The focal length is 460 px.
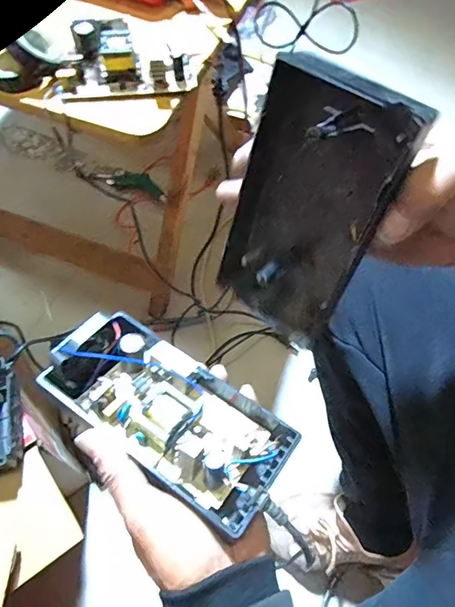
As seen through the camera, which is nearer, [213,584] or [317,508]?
[213,584]

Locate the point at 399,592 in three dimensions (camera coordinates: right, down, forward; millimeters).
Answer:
(122, 205, 327)

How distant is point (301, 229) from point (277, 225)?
18 mm

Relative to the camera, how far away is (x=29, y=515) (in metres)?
0.510

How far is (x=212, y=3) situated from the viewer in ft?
1.550

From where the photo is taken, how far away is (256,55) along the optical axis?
3.952ft

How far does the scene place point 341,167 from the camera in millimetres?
271

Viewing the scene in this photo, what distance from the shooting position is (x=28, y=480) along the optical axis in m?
0.521

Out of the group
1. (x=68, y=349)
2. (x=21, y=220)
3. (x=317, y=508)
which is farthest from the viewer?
(x=21, y=220)

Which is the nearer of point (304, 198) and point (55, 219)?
point (304, 198)

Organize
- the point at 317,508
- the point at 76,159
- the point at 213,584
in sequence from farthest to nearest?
the point at 76,159
the point at 317,508
the point at 213,584

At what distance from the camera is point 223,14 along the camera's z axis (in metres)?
0.478

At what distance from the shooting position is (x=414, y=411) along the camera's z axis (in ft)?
1.323

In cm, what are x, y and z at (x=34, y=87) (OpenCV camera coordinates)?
(-17.6, -19.7, 42.1)

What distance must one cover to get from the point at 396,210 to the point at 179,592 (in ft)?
0.811

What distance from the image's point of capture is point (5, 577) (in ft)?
1.559

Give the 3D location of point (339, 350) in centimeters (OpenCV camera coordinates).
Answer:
(11.2, 4.7, 46.1)

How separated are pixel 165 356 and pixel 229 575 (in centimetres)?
14.6

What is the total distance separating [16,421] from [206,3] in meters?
0.494

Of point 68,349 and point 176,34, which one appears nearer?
point 68,349

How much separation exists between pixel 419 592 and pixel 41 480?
40.2cm

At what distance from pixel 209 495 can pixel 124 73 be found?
36.3cm

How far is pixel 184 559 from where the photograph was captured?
0.880 ft
